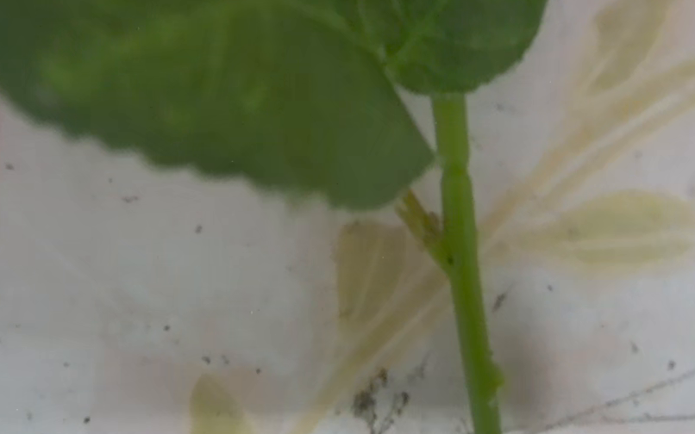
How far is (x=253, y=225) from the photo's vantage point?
0.106 m

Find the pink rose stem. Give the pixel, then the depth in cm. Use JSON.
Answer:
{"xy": [467, 304], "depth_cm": 10.2}

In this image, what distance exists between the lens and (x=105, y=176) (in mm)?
109

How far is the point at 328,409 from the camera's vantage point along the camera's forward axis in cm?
11.5

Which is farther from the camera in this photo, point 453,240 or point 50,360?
point 50,360

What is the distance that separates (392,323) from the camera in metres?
0.107

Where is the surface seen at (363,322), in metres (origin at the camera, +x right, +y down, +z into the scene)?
(0.004, 0.017, 0.108)

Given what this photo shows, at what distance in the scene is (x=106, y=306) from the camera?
4.63 inches

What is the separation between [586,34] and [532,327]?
48 millimetres

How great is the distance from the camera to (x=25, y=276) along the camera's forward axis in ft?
0.390

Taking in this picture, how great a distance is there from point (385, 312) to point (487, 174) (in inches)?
1.19

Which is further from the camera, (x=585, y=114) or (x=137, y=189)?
(x=137, y=189)

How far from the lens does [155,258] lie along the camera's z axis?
112 millimetres

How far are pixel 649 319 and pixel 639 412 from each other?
18 mm

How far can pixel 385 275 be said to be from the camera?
0.104 meters

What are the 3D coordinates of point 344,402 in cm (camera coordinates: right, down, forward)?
(0.0, 3.2, 11.4)

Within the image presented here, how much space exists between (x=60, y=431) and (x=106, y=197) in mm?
49
